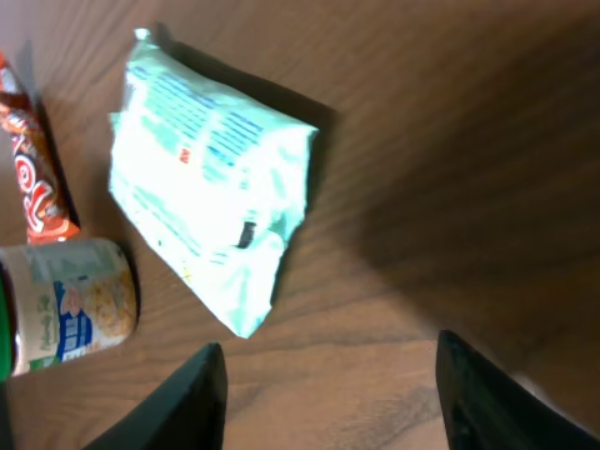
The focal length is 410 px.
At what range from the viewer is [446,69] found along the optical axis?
0.330 ft

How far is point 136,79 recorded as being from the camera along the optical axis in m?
0.166

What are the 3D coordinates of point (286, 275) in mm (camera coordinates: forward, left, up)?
(147, 4, -18)

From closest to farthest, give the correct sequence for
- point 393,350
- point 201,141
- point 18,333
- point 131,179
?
point 393,350
point 201,141
point 131,179
point 18,333

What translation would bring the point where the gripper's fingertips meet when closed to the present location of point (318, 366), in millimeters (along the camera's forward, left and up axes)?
(45, -1, -14)

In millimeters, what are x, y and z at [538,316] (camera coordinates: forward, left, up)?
(91, -55, -21)

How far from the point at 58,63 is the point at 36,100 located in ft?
0.194

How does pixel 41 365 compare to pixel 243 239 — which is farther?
pixel 41 365

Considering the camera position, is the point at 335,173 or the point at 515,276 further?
the point at 335,173

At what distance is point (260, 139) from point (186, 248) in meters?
0.052

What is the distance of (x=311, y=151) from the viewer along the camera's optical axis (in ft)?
0.439

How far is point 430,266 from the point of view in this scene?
4.26 inches

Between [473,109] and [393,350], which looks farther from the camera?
[393,350]

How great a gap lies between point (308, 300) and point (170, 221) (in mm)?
60

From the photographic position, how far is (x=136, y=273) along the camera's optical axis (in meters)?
0.234

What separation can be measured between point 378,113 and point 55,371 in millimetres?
369

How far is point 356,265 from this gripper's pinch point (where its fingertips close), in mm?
40

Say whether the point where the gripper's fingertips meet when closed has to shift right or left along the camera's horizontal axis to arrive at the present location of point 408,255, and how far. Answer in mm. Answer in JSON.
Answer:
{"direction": "right", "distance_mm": 25}

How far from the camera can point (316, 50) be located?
0.423ft

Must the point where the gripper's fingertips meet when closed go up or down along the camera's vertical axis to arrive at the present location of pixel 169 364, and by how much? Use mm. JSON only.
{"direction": "down", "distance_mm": 38}

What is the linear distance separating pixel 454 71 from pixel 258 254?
0.081 m

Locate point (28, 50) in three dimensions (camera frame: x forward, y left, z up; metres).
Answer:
(0.338, 0.219, 0.141)

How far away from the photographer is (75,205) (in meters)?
0.291

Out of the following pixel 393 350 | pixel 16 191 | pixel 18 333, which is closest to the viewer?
pixel 393 350

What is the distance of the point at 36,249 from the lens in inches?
8.48

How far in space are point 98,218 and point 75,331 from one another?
81 mm

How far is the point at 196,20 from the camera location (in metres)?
0.172
